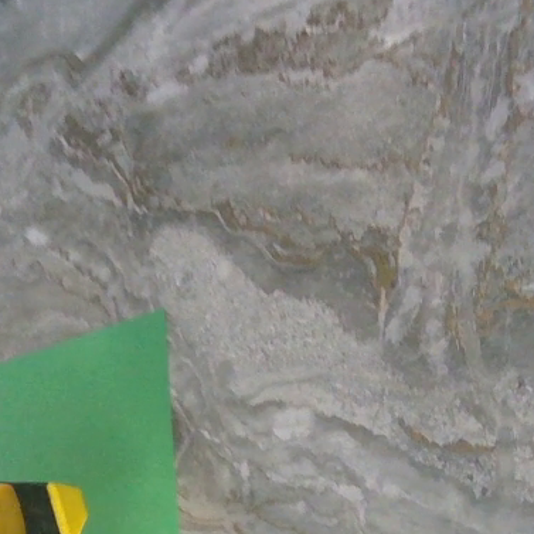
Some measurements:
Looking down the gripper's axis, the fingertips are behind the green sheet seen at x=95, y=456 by 0.20 m.
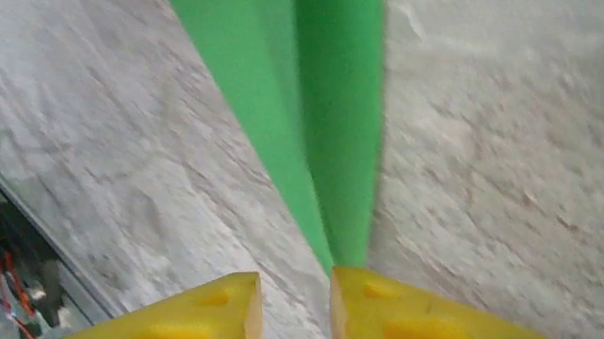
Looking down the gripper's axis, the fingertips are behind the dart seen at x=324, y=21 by 0.04 m.
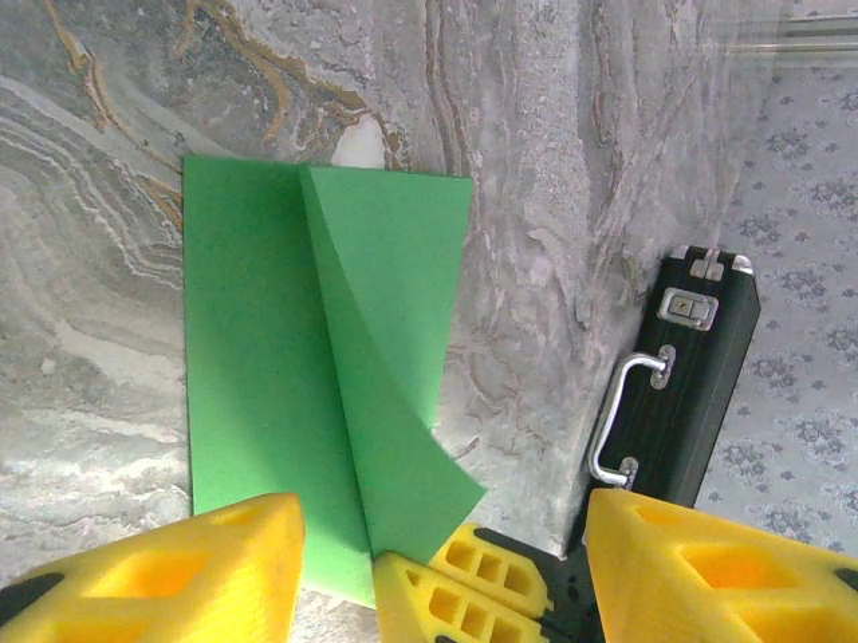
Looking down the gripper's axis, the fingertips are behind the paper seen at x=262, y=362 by 0.05 m.
